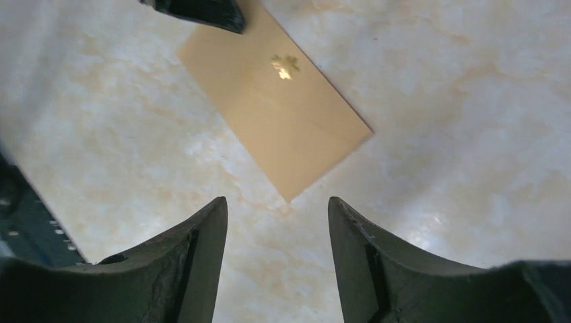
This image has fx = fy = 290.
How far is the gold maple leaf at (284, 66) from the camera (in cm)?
30.2
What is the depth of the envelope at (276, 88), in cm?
30.7
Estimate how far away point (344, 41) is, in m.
0.27
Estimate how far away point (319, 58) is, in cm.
28.2
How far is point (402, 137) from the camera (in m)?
0.26
